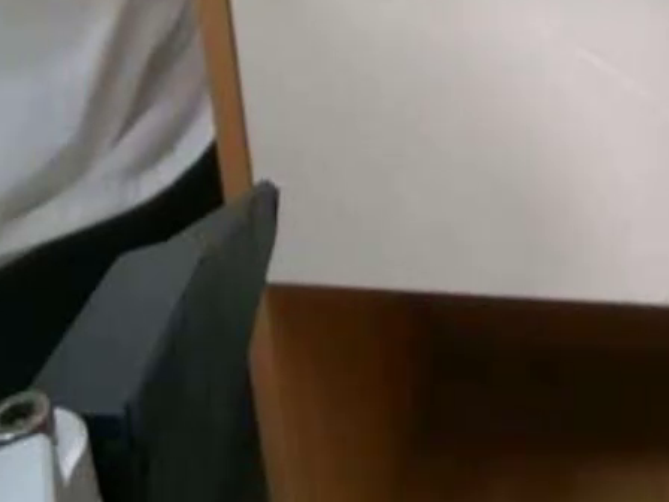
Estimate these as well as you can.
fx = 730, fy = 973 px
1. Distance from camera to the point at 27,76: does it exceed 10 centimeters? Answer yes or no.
yes
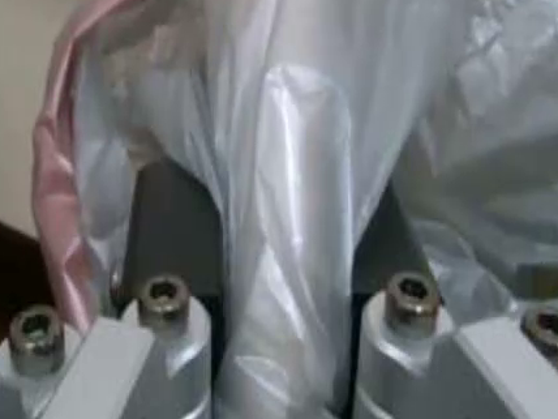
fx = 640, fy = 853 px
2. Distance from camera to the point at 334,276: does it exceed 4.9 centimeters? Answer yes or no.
yes
